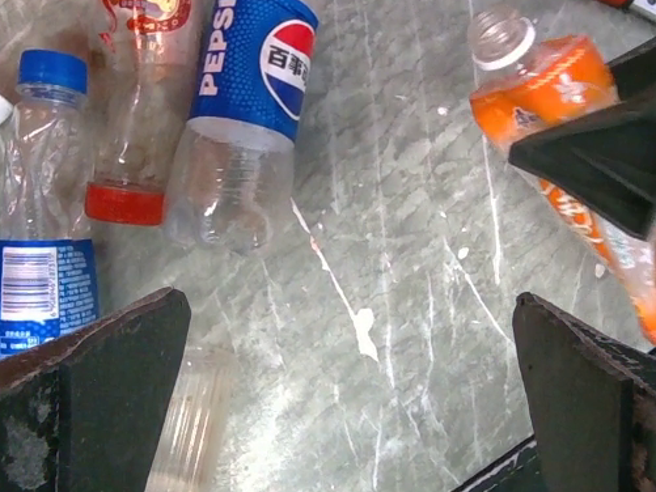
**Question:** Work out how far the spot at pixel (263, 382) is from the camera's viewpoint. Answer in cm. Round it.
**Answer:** 35cm

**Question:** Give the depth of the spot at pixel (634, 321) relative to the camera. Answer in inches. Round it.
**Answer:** 16in

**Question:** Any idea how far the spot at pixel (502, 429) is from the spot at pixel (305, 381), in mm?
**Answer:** 139mm

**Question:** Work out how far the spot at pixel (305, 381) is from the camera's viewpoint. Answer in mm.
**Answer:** 350mm

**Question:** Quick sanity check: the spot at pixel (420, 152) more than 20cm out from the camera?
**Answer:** Yes

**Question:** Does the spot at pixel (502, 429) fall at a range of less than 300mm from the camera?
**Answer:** No

